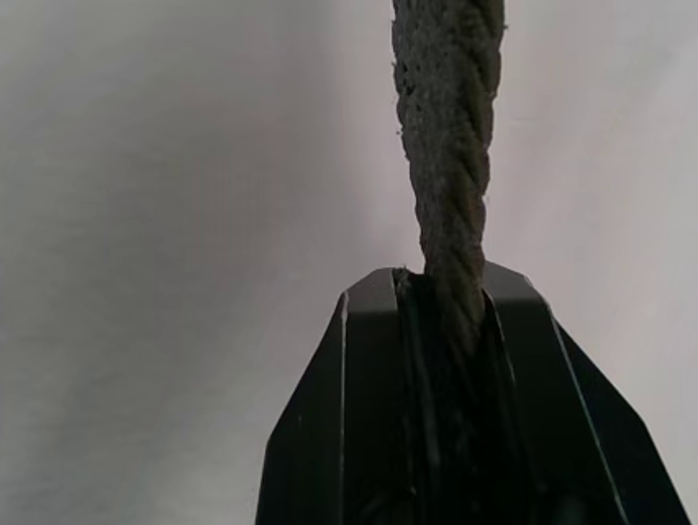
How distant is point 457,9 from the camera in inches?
2.48

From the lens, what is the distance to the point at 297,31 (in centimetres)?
13.0

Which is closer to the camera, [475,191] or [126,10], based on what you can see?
[475,191]

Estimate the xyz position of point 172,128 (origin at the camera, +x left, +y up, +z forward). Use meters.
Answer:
(0.035, 0.026, 0.128)

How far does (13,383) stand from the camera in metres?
0.123

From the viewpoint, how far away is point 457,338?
0.070 m

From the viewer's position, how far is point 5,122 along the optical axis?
0.126 m

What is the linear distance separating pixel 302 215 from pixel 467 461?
7.2 centimetres

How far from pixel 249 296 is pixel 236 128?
0.109 ft

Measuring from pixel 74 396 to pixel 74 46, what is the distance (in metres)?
0.067

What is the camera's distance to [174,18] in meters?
0.129

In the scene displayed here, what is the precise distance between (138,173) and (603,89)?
0.099m

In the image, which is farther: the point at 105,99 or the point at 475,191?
the point at 105,99

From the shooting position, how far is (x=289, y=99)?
5.09 inches

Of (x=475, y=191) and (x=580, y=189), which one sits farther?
(x=580, y=189)

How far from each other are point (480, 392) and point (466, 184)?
0.071ft

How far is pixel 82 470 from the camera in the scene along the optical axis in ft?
0.399

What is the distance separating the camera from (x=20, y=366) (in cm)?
12.3

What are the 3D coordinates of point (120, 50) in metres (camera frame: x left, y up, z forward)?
(0.045, 0.042, 0.128)

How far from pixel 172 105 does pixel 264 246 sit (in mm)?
34

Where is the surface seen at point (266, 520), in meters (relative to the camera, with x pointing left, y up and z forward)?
(0.007, -0.023, 0.059)
